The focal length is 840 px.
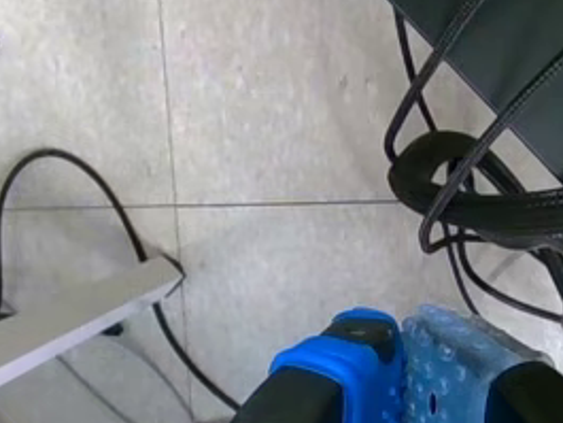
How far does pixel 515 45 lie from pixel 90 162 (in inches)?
24.62

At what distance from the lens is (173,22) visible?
800 mm

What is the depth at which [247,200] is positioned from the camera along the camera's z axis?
0.805 m

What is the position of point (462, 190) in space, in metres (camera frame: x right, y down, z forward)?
(0.067, -0.008, 0.307)

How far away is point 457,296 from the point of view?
0.767m

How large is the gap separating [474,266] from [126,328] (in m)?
0.352

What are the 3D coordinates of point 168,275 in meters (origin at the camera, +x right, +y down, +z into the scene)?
(-0.105, 0.061, 0.796)

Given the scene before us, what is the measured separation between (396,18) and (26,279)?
452 millimetres

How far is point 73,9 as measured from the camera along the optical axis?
0.824 metres

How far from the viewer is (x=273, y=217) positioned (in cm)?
80.1

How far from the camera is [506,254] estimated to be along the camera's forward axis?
74.4 centimetres

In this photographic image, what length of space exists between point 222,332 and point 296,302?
0.083 meters

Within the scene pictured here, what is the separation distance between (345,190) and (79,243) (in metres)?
0.276

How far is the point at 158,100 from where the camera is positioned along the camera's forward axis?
0.814 m

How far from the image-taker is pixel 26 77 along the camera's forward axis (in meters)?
0.845

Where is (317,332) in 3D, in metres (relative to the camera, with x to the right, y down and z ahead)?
(0.035, 0.118, 0.804)

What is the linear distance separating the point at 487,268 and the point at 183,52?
1.127ft

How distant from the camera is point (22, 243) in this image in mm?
869

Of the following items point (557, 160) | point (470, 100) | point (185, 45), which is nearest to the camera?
point (557, 160)

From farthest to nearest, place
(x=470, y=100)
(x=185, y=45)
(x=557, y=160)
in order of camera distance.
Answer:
(x=185, y=45)
(x=470, y=100)
(x=557, y=160)

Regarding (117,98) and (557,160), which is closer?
(557,160)

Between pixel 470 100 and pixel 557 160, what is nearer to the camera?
pixel 557 160
